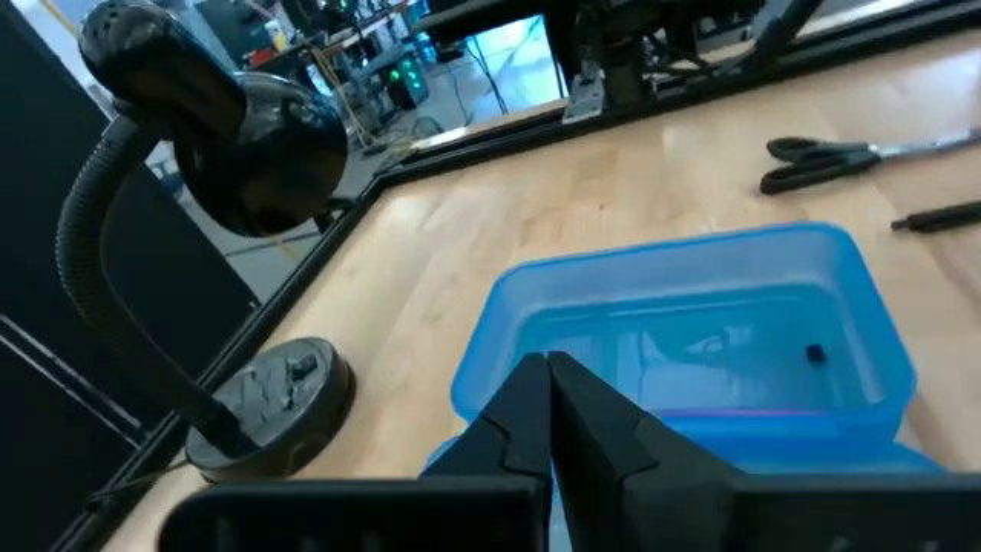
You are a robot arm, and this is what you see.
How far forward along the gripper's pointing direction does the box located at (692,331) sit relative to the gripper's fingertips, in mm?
183 mm

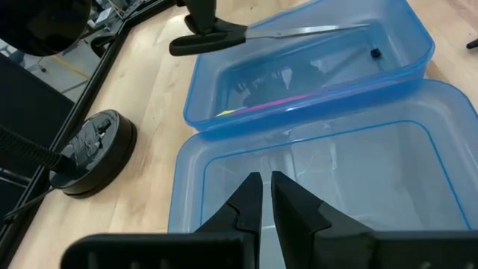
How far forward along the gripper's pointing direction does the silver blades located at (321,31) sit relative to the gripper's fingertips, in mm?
204 mm

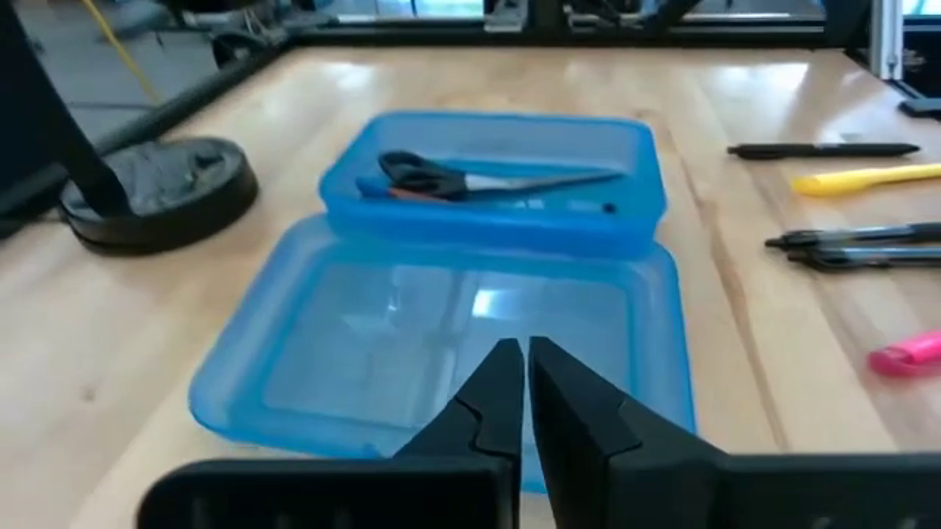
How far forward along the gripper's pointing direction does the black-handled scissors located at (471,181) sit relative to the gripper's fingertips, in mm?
270 mm

